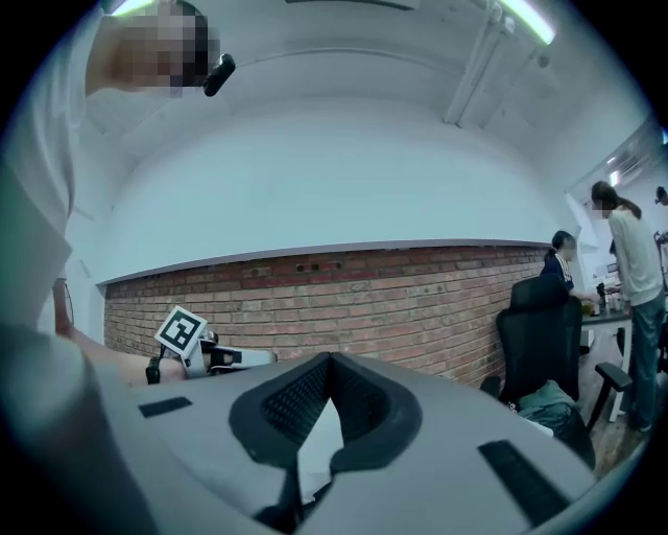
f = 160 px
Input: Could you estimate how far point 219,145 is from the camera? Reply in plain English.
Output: The photo places point 219,145 at a depth of 85.1cm.
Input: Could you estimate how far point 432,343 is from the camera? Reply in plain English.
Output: The photo places point 432,343 at a depth of 66.2cm.
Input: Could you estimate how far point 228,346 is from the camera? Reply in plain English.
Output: The photo places point 228,346 at a depth of 65.8cm.
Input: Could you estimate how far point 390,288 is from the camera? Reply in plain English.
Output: The photo places point 390,288 at a depth of 73.3cm.
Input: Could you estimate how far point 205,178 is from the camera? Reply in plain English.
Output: The photo places point 205,178 at a depth of 77.4cm.
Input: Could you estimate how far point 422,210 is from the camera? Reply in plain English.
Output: The photo places point 422,210 at a depth of 69.0cm.
